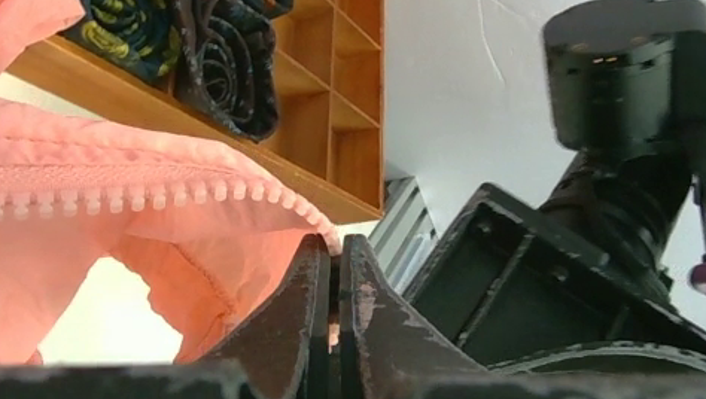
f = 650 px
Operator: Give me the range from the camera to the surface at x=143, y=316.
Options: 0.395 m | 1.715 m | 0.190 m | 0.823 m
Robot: 0.395 m
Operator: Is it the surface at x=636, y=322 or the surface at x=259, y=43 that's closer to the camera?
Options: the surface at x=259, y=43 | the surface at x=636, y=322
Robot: the surface at x=636, y=322
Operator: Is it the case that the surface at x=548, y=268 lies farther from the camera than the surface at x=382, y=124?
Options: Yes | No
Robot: No
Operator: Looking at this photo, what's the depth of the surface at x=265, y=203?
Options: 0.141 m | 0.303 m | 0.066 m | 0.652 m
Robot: 0.141 m
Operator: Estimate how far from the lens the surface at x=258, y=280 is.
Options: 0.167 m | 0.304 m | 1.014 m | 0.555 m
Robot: 0.167 m
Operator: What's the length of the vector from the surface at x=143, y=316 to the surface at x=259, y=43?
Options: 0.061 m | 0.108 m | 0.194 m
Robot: 0.194 m
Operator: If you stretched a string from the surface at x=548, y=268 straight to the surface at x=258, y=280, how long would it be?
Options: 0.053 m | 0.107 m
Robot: 0.107 m
